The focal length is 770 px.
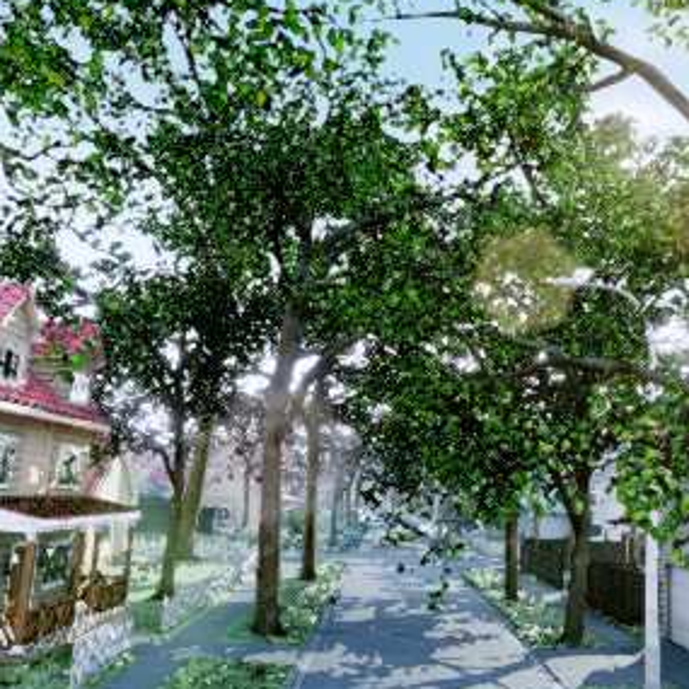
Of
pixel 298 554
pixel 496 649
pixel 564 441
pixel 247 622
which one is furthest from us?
pixel 298 554

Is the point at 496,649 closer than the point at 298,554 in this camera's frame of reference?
Yes

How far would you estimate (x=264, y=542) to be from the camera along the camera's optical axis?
83.4 feet

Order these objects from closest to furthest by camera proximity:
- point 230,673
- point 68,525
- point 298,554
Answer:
point 230,673 → point 68,525 → point 298,554

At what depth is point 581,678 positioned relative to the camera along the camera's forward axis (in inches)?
809

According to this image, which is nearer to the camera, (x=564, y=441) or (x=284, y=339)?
(x=564, y=441)

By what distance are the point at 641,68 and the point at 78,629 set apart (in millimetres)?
20115

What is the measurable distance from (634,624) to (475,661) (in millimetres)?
9468

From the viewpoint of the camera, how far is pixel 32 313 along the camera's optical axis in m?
22.3

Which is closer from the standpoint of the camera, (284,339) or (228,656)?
(228,656)

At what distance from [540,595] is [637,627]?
9.73 meters

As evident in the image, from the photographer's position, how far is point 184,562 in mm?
44866

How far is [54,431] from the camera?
968 inches

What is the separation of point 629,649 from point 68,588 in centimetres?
1843

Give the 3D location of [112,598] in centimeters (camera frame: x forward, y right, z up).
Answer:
(2521, -718, -806)

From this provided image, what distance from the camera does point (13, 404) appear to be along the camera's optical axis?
68.2ft

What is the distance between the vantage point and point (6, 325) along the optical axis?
20631mm

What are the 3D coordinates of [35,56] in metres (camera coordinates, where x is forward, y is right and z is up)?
(8.22, -3.07, 2.89)

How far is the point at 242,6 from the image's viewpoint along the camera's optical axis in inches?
323

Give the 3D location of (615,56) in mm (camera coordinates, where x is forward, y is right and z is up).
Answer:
(9509, 3451, 3617)

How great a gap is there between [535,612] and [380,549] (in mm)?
32823

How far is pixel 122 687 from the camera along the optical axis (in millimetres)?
17953

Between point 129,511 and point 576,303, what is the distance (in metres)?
16.2
